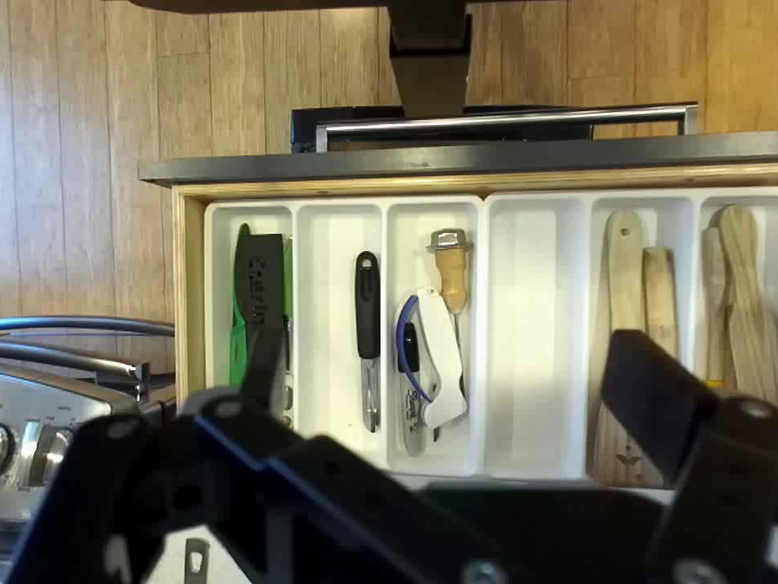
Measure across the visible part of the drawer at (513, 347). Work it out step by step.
True size ≈ 29.8 cm
Opposite edges: (507, 174), (519, 478)
Apparent size = √((519 - 507)² + (478 - 174)²) = 304 px
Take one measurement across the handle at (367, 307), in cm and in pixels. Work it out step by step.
True size ≈ 11.1 cm
Opposite edges: (367, 251), (367, 358)
Apparent size = 358 - 251 = 107 px
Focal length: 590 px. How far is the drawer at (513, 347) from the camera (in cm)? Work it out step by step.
Depth = focal length × true size / apparent size = 590 × 29.8 / 304 = 57.8 cm
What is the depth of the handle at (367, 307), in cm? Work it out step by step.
Depth = focal length × true size / apparent size = 590 × 11.1 / 107 = 61.2 cm
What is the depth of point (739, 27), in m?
1.23
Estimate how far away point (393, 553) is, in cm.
7.4
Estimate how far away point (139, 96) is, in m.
1.53
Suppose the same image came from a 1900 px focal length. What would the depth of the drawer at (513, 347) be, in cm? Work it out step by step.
Depth = focal length × true size / apparent size = 1900 × 29.8 / 304 = 186.2 cm
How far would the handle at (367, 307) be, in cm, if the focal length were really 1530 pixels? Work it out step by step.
Depth = focal length × true size / apparent size = 1530 × 11.1 / 107 = 158.7 cm
